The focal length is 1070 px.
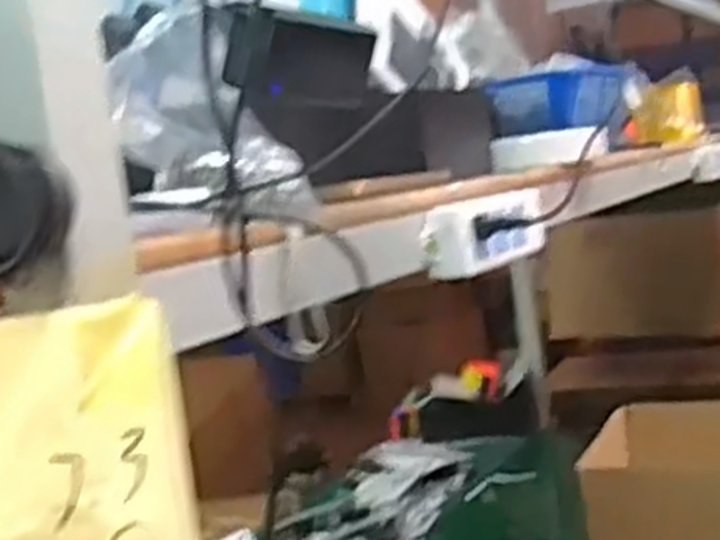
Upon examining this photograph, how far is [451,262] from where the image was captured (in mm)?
787

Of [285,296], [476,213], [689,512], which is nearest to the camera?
[285,296]

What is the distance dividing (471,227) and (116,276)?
15.05 inches

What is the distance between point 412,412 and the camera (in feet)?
8.554

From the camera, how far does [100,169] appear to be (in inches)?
17.90

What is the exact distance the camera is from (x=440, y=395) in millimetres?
2527

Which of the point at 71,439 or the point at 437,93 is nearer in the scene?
the point at 71,439

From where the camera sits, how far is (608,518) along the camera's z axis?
1071 mm

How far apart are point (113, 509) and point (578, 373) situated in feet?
8.064

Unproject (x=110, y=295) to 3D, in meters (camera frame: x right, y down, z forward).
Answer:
(-0.101, 0.010, 0.449)

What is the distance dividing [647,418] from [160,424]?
1024 millimetres

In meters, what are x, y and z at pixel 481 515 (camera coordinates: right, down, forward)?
(0.234, 0.473, 2.071)

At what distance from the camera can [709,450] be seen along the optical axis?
1.305 metres

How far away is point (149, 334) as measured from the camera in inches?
17.83

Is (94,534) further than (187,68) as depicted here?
No

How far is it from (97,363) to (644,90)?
146.6cm

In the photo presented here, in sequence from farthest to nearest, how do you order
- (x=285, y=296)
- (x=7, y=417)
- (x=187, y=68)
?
(x=187, y=68), (x=285, y=296), (x=7, y=417)

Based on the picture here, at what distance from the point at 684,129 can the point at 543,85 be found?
1.148ft

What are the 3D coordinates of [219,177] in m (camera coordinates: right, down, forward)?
(-0.090, -0.060, 0.703)

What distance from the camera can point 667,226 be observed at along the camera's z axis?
255.8 cm

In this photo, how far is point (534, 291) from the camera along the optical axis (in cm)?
264.2
